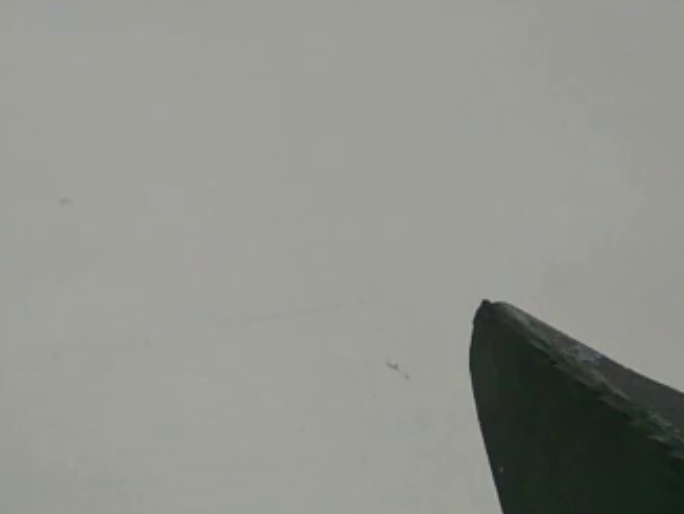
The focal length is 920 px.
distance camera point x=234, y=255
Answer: about 44.5cm
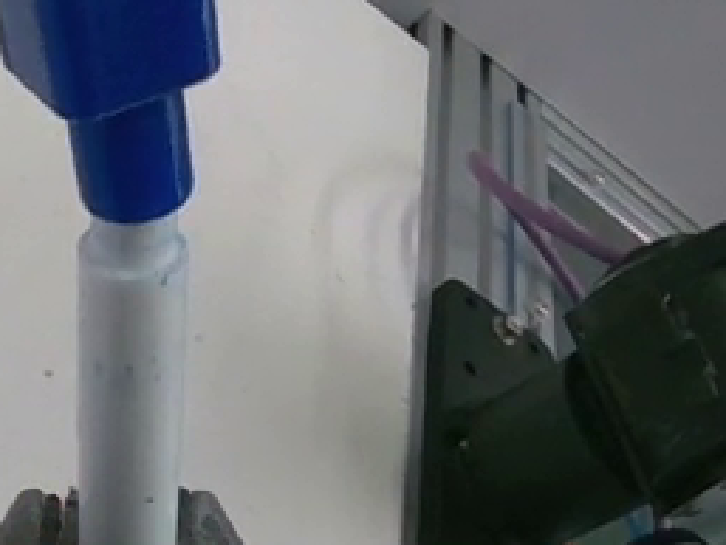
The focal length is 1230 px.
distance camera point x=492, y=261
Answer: about 61.2cm
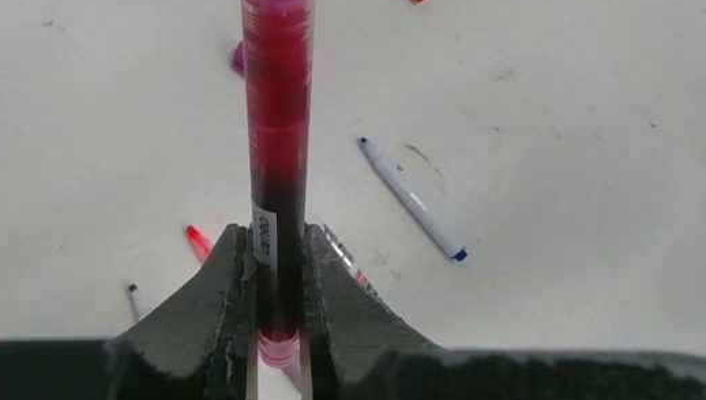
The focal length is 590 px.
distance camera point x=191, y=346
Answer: about 7.3cm
